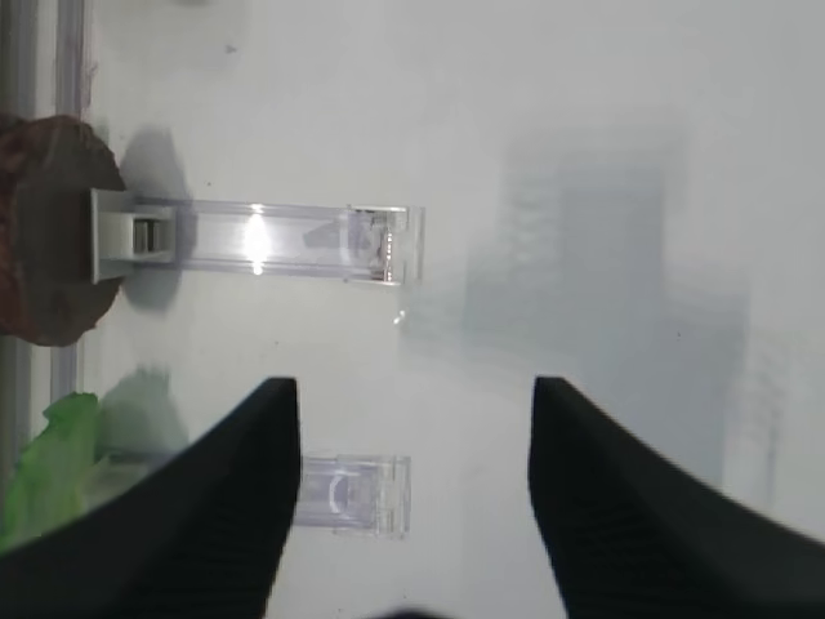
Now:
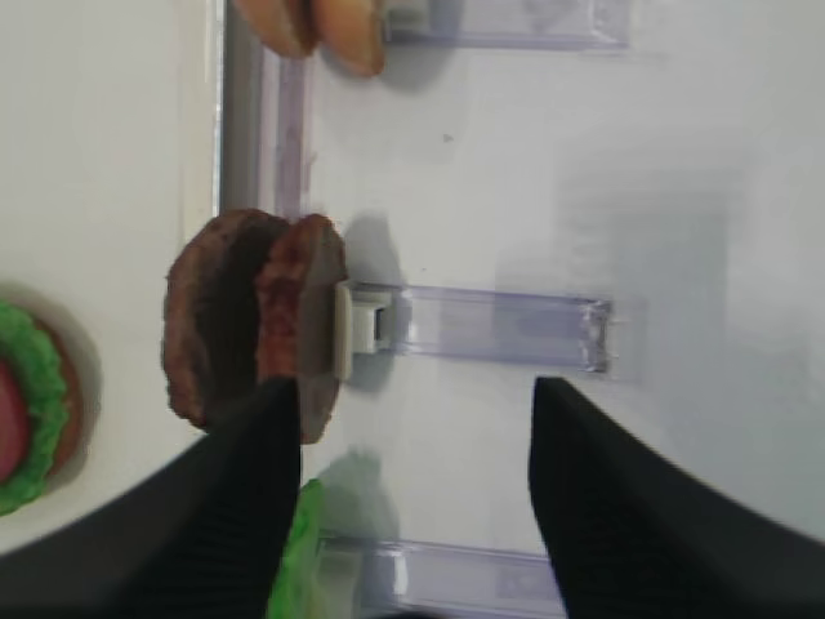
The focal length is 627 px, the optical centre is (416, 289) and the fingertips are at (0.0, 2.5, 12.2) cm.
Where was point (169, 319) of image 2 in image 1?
out of view
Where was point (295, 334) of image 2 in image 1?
[7, 223]
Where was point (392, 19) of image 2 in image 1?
out of view
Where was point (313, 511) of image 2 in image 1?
[79, 420]
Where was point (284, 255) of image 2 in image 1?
[5, 146]
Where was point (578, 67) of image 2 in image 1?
out of view
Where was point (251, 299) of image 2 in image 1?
out of view
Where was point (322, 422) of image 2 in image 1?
[78, 328]
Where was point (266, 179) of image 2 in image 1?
[42, 92]
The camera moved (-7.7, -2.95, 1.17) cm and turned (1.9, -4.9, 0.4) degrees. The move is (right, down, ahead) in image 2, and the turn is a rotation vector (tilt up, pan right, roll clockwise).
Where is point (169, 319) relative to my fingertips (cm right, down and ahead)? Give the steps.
Match in image 1: out of view, so can't triangulate
Estimated depth ≈ 22.4 cm
Right of the camera = (x - centre x) × depth / focal length = (169 - 416) × 22.4 / 627 = -8.8 cm
Down from the camera = (y - centre y) × depth / focal length = (319 - 289) × 22.4 / 627 = 1.1 cm
From the fingertips = (right, down, depth) - fingertips = (-8.8, 1.1, 22.4) - (0.0, 2.5, 12.2) = (-8.8, -1.4, 10.2) cm
Between the fingers? no
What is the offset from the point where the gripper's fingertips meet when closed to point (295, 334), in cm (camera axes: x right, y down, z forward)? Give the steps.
Match in image 1: (7, 223)
Lens distortion: small
Corrected for the turn = (7, 223) rotated by (-1.9, 4.9, -0.4) degrees = (80, 249)
Parallax in x = 80 - 295 = -215 px
Pixels from centre = 80 - 416 = -336 px
Depth = (focal length × move right - pixels from centre × move ahead) / parallax = (627 × (-7.7) - (-336) × 1.17) / (-215) = (-4827.9 - (-393.12)) / (-215) = -4434.78 / (-215) = 20.6 cm
Right of the camera = (x - centre x) × depth / focal length = (295 - 416) × 20.6 / 627 = -4.0 cm
Down from the camera = (y - centre y) × depth / focal length = (334 - 289) × 20.6 / 627 = 1.5 cm
From the fingertips = (right, down, depth) - fingertips = (-4.0, 1.5, 20.6) - (0.0, 2.5, 12.2) = (-4.0, -1.0, 8.4) cm
Between the fingers? no
